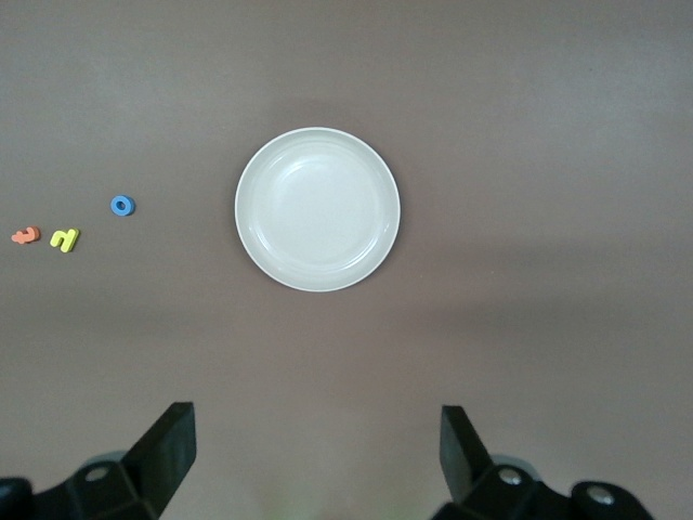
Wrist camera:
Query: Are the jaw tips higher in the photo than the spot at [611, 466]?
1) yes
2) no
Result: 1
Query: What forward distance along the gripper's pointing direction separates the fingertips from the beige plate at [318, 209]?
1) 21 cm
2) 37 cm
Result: 2
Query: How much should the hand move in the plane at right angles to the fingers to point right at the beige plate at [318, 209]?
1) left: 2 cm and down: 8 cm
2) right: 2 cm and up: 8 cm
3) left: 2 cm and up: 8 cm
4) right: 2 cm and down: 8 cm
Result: 3
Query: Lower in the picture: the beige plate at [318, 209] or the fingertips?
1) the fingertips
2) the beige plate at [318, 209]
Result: 1
